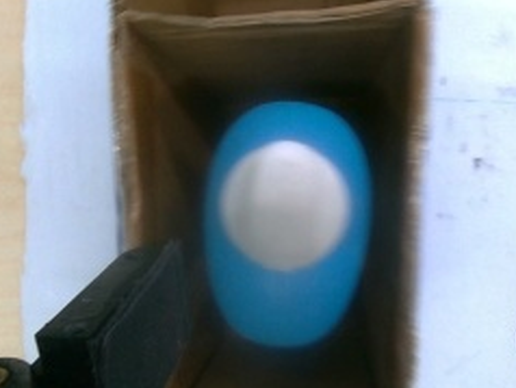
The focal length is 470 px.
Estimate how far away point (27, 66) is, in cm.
31.8
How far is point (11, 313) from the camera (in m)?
0.34
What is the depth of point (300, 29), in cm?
15.6
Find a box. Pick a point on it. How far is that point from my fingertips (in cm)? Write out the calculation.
Where the fingertips would meet: pixel (346, 268), depth ≈ 11.4 cm
Box: pixel (233, 42), depth ≈ 16.7 cm
Forward = object depth - fingertip depth = 16.7 - 11.4 = 5.3 cm
Right of the fingertips ≈ -3.6 cm
Down from the fingertips ≈ -7.7 cm
Distance = √(forward² + right² + down²) = √(5.3² + (-3.6)² + (-7.7)²) = 10.0 cm
